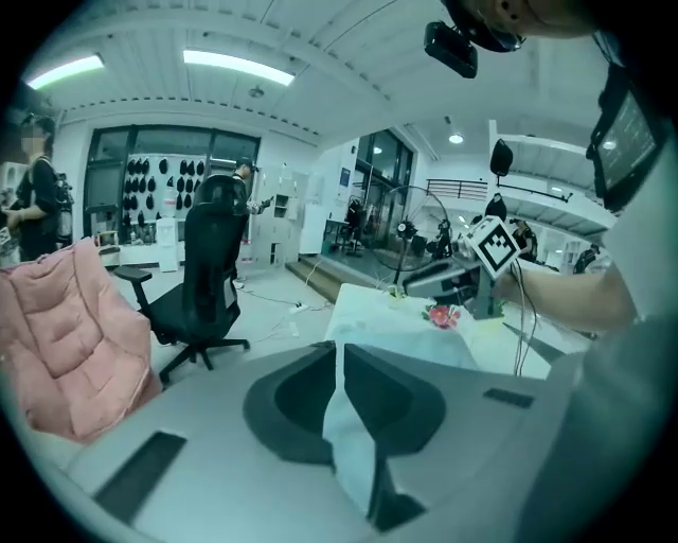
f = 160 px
Please report the distance between the lens and the spot at (193, 249). Report lengths in feet.
1.6
Measure how far the spot at (464, 239) and the spot at (291, 322) are from each other. Report lengths in feet.
5.0
What's farther from the viewpoint: the spot at (464, 239) or the spot at (322, 198)?
spot at (322, 198)
Do you think the spot at (369, 315) or the spot at (287, 269) is closer to the camera?
spot at (369, 315)
Any idea how far the spot at (287, 269) is from the spot at (193, 249)? Report lengths in feet.
8.0
Which one is farther, camera-wise: the spot at (291, 322) or the spot at (423, 182)?
spot at (423, 182)
